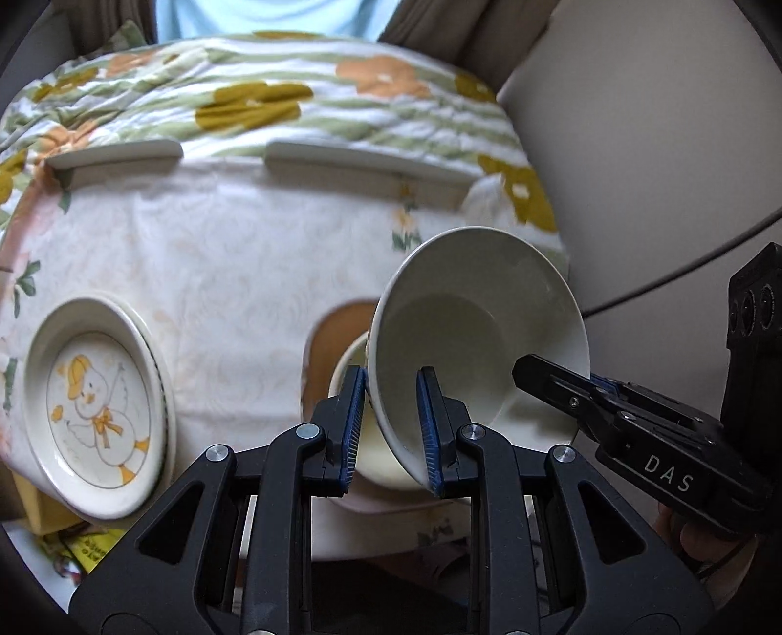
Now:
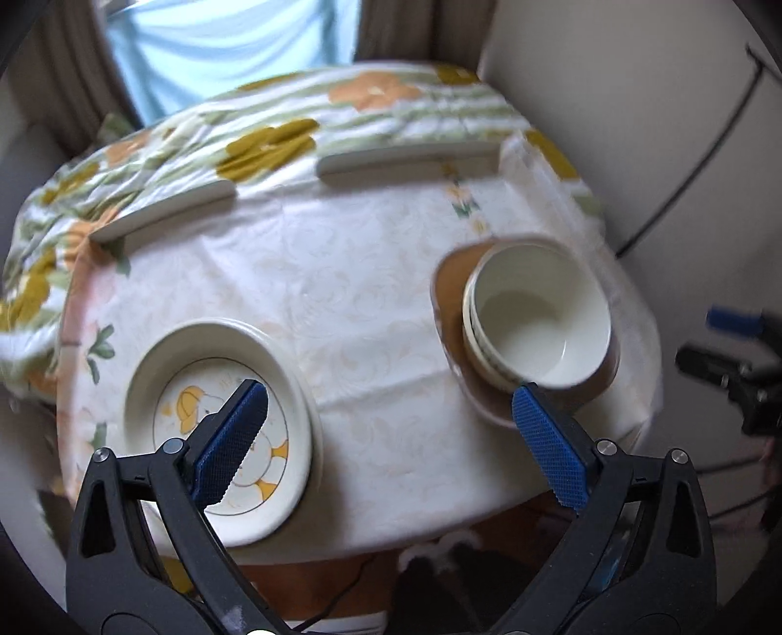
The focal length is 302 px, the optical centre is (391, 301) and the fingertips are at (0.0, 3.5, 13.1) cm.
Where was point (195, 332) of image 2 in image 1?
[89, 307]
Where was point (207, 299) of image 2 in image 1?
[120, 266]
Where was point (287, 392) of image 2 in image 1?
[151, 394]
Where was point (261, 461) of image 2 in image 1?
[126, 448]
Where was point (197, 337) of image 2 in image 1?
[91, 312]
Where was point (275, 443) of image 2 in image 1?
[138, 436]
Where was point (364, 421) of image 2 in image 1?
[223, 440]
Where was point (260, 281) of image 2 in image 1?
[168, 262]
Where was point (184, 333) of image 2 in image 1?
[81, 304]
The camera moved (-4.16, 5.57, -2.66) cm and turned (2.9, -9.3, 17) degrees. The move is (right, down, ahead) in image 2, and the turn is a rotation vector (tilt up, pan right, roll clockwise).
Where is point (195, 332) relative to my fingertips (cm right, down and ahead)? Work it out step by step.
In image 1: (89, 307)
Lens distortion: too large to triangulate
Depth ≈ 22.2 cm
Right of the camera ≈ -17.1 cm
Down from the camera ≈ 2.7 cm
From the fingertips = (right, down, depth) - fingertips = (-17.1, 2.7, 22.2) - (0.0, 3.5, 13.1) = (-17.1, -0.8, 9.1) cm
Would closing now pinch that exact spot? no
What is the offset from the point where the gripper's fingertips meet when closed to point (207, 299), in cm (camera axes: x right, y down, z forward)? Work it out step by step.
In image 1: (120, 266)
Lens distortion: too large to triangulate
Depth ≈ 28.8 cm
Right of the camera ≈ -20.2 cm
Down from the camera ≈ -0.1 cm
From the fingertips = (right, down, depth) - fingertips = (-20.2, -0.1, 28.8) - (0.0, 3.5, 13.1) = (-20.2, -3.6, 15.7) cm
Would closing now pinch that exact spot? no
